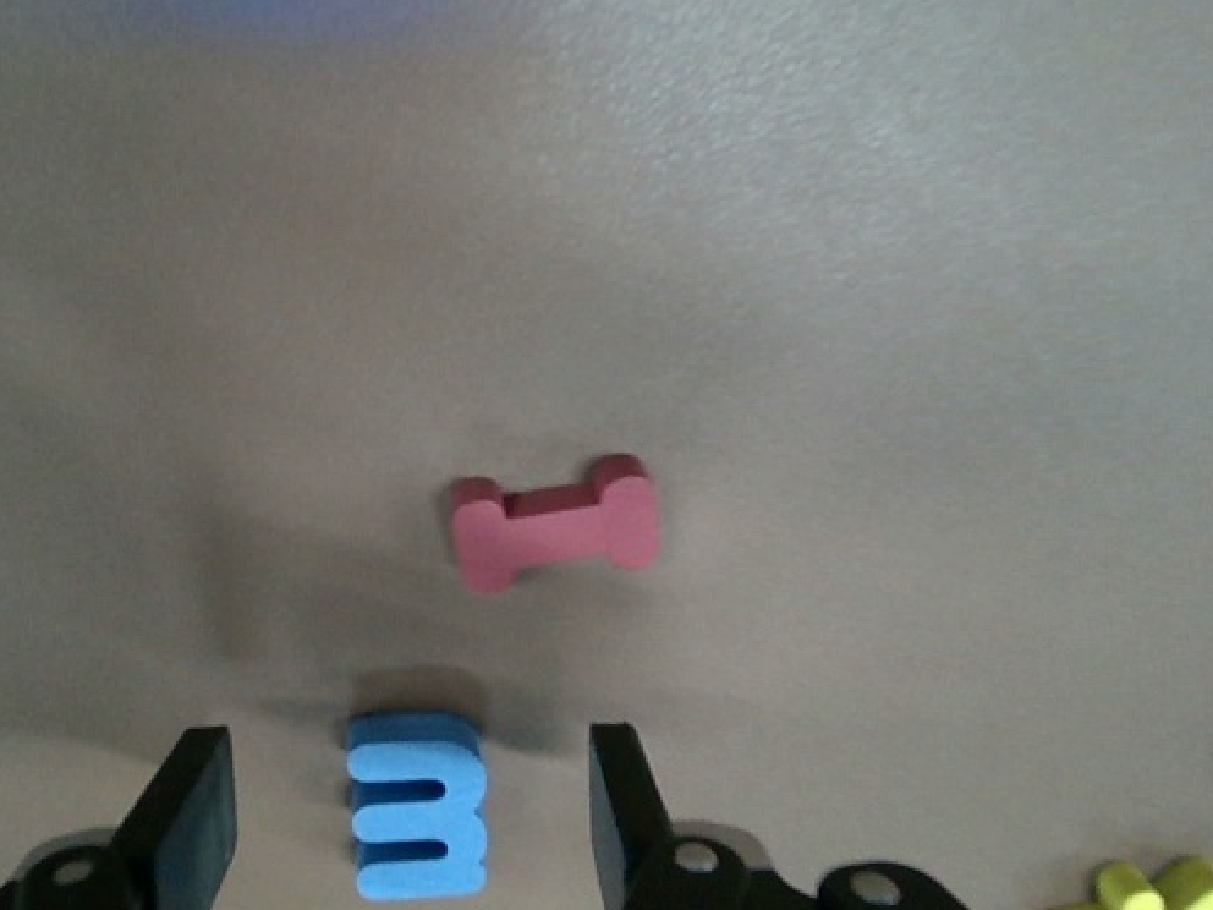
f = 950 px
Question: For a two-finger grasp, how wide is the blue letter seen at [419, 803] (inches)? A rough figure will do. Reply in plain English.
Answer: From the image, the width of the blue letter seen at [419, 803] is estimated at 1 in.

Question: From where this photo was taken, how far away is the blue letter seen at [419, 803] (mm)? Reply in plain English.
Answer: The camera is separated from the blue letter seen at [419, 803] by 166 mm.

